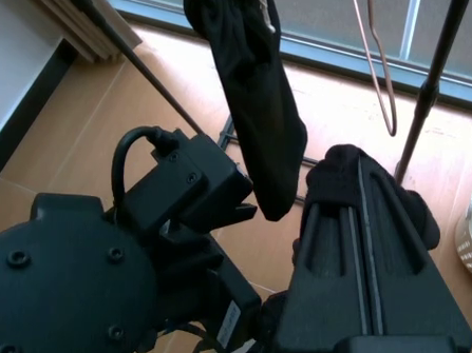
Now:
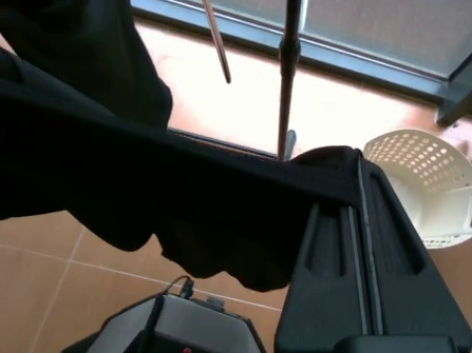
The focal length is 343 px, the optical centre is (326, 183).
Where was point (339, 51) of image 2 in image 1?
[455, 81]
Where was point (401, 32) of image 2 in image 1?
out of view
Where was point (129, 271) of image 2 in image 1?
[250, 280]
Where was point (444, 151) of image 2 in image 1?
out of view
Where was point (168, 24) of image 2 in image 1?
[296, 63]
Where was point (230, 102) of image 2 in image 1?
[346, 132]
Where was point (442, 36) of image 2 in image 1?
out of view
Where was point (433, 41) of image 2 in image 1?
out of view
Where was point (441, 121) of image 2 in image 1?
out of view
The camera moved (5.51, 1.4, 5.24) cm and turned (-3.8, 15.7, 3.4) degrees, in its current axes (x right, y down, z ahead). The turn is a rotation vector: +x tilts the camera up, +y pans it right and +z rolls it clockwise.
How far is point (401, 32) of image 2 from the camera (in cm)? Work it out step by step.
Same point in image 1: out of view, so can't triangulate
Depth by eye: about 125.6 cm
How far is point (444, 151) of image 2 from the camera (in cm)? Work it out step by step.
Same point in image 1: out of view, so can't triangulate
Depth by eye: about 111.7 cm
